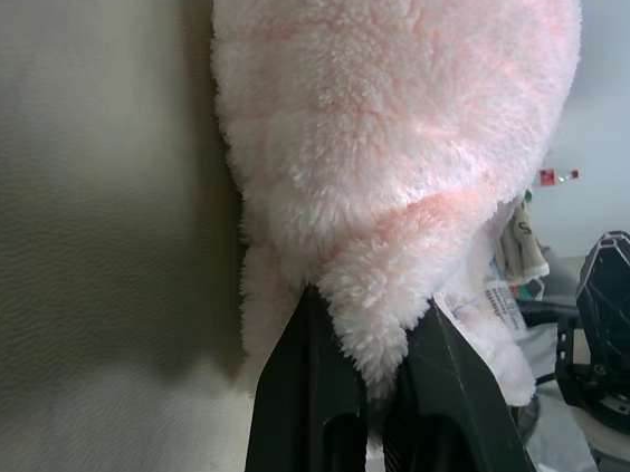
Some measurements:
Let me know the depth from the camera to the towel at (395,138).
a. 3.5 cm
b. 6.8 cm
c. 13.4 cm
b. 6.8 cm
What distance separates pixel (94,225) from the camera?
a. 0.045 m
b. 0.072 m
b. 0.072 m
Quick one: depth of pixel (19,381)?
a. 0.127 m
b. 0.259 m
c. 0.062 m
c. 0.062 m
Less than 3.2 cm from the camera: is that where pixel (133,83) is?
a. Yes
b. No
b. No
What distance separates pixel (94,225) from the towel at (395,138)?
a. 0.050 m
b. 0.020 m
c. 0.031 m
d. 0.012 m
a. 0.050 m
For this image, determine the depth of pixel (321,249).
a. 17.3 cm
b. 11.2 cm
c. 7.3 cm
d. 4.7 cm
c. 7.3 cm
